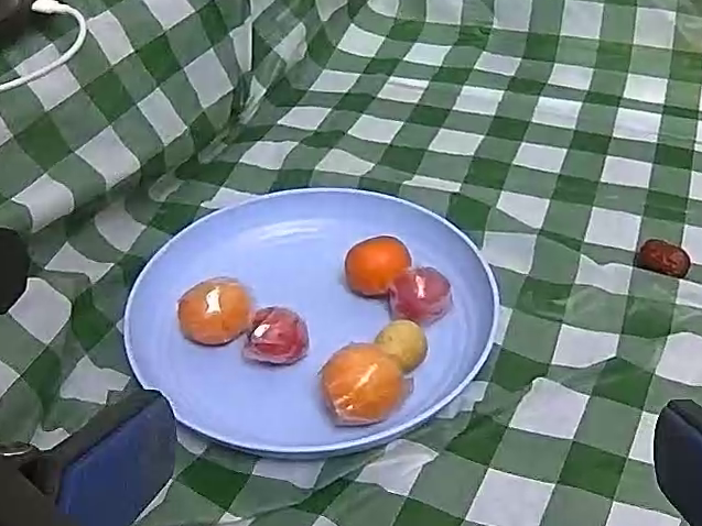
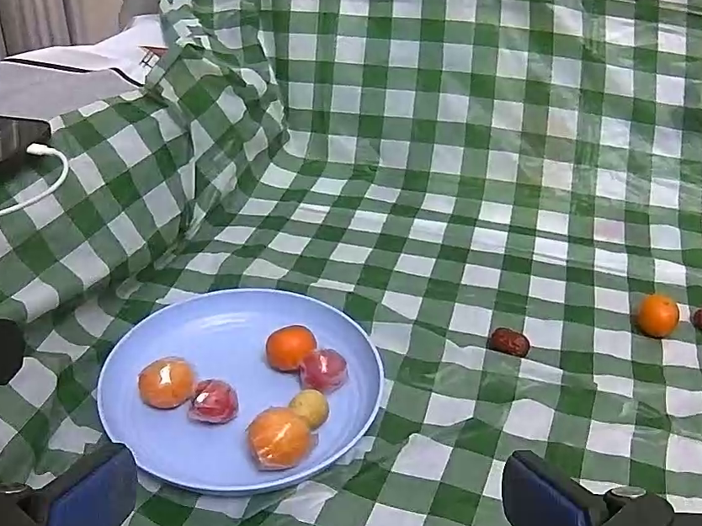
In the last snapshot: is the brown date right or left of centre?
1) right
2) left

1

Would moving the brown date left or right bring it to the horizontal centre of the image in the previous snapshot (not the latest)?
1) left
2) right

1

